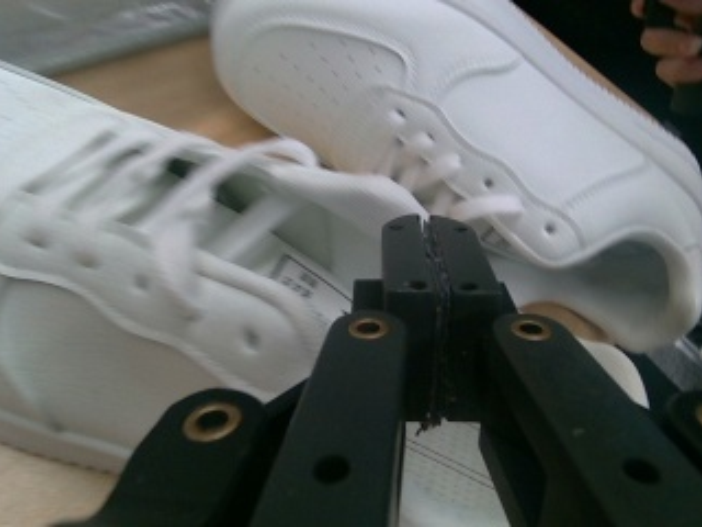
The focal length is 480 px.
Give me the direct distance from pixel [442, 350] to pixel [606, 207]. Report lengths in cm.
14.5 cm

distance from camera to pixel [442, 350] (cm)?
8.5 cm

Let me check the distance from pixel [523, 102] to pixel [510, 264]. Report lengths in cm.
8.0 cm

Depth of pixel [606, 207] from the viewer (cm)?
19.1 cm

Seen from the camera, which is farther off, pixel [510, 264] or pixel [523, 102]?
Pixel [510, 264]

Check: pixel [630, 139] nearer than 15 cm to camera?
No

